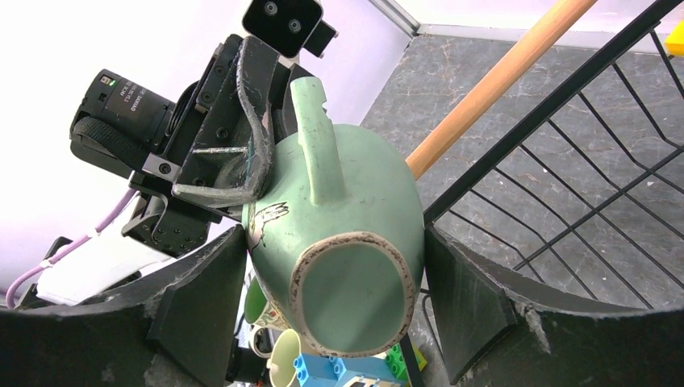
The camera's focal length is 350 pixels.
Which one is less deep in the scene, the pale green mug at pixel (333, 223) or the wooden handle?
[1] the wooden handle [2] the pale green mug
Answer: [2]
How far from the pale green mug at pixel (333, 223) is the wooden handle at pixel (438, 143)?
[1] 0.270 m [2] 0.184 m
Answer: [2]
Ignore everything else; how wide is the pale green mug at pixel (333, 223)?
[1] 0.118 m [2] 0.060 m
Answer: [2]
